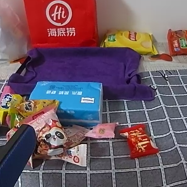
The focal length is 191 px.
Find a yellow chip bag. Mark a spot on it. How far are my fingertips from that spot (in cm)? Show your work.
Where the fingertips would meet: at (116, 124), depth: about 12.9 cm
Yellow chip bag: at (130, 41), depth: about 63.4 cm
Forward = object depth - fingertip depth = 63.4 - 12.9 = 50.5 cm
Right of the fingertips: about 5.0 cm
Down from the fingertips: about -13.8 cm
Total distance = sqrt(forward^2 + right^2 + down^2) = sqrt(50.5^2 + 5.0^2 + (-13.8)^2) = 52.6 cm
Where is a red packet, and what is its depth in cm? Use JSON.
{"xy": [140, 141], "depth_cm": 33.7}
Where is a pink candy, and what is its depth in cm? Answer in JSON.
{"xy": [102, 130], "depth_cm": 32.8}
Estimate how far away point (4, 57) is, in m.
0.59
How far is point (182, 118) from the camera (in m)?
0.40
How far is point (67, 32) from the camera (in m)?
0.59
